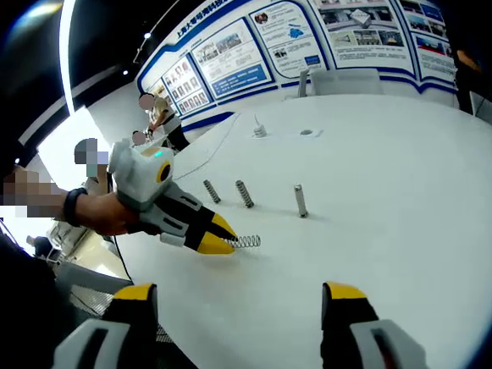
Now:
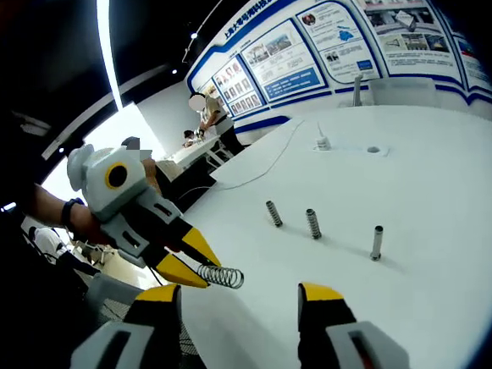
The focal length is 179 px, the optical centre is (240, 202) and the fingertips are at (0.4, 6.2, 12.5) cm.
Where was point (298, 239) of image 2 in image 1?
[233, 209]
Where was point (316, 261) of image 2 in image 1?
[249, 225]
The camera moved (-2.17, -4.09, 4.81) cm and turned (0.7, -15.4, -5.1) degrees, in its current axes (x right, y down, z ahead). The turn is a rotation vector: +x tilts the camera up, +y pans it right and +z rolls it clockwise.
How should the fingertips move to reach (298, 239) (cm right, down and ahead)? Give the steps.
In image 1: (233, 209)
Lens distortion: small
Corrected for the turn = (233, 209) rotated by (-0.7, 15.4, 5.1) degrees = (281, 213)
Parallax in y = 213 - 239 = -26 px
Pixels from centre = 213 - 202 = 11 px
Depth = (focal length * move down - pixels from centre * move ahead) / parallax = (179 * (-4.09) - 11 * 4.81) / (-26) = (-732.11 - 52.91) / (-26) = -785.02 / (-26) = 30.2 cm
Right of the camera ~ 10.4 cm
Down from the camera ~ 6.6 cm
Offset = (right, down, depth) - fingertips = (10.4, 6.6, 30.2) - (0.4, 6.2, 12.5) = (10.0, 0.4, 17.7) cm
Would the fingertips close on that exact spot? no
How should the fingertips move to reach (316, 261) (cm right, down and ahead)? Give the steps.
In image 1: (249, 225)
Lens distortion: too large to triangulate
Estimated depth ~ 23.9 cm
Right of the camera ~ 11.3 cm
Down from the camera ~ 8.9 cm
Offset = (right, down, depth) - fingertips = (11.3, 8.9, 23.9) - (0.4, 6.2, 12.5) = (10.9, 2.7, 11.4) cm
Would the fingertips close on that exact spot? no
